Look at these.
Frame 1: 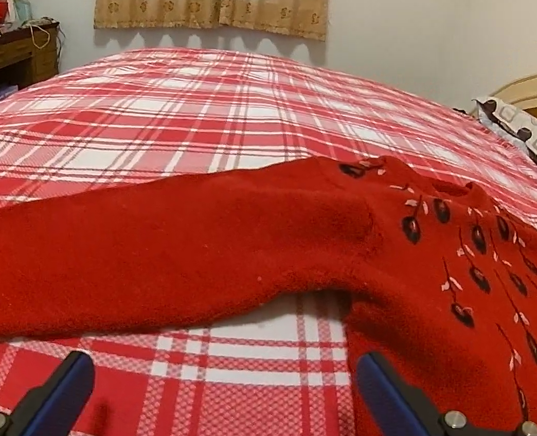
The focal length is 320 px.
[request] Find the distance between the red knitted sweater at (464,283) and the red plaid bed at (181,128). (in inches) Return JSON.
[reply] {"estimate_in": 12.9}
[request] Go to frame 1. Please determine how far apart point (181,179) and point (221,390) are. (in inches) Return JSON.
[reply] {"estimate_in": 6.8}
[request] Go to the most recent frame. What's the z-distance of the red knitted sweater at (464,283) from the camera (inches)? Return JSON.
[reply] {"estimate_in": 8.1}
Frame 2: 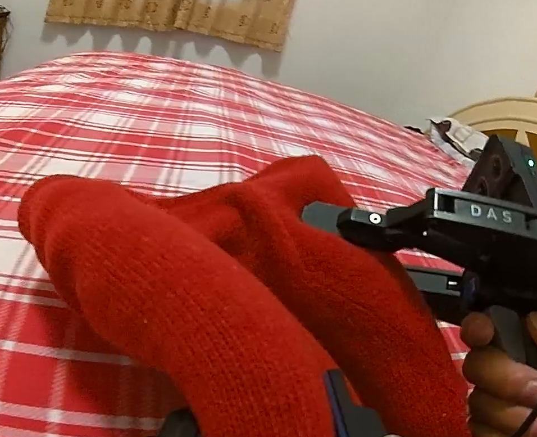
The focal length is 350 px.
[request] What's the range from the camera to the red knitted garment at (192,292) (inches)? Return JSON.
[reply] {"estimate_in": 3.9}
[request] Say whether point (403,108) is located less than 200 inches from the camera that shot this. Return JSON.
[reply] {"estimate": true}
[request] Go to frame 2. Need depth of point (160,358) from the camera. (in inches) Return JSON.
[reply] {"estimate_in": 3.7}
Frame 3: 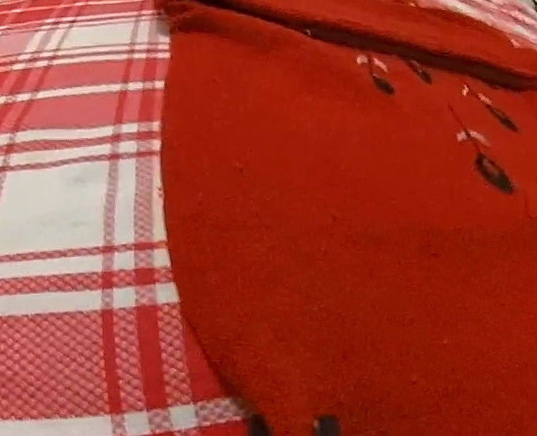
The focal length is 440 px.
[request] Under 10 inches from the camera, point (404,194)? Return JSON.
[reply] {"estimate": true}
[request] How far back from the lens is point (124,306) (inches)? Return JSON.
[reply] {"estimate_in": 5.0}
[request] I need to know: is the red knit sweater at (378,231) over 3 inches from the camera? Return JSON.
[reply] {"estimate": true}
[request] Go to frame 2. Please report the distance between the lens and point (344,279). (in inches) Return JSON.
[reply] {"estimate_in": 5.9}
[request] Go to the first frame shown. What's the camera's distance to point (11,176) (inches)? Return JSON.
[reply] {"estimate_in": 8.7}
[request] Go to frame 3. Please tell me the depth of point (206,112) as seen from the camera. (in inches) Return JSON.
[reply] {"estimate_in": 7.6}
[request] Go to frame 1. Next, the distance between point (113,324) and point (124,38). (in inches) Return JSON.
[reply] {"estimate_in": 88.4}
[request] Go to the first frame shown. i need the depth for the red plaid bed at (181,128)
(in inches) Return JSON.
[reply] {"estimate_in": 13.8}
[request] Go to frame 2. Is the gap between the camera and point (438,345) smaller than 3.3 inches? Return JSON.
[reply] {"estimate": false}
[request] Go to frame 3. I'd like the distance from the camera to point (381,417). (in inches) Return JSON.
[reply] {"estimate_in": 4.4}
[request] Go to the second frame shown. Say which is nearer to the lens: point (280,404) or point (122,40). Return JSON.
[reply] {"estimate": "point (280,404)"}
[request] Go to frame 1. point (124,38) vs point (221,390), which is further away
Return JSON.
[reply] {"estimate": "point (124,38)"}
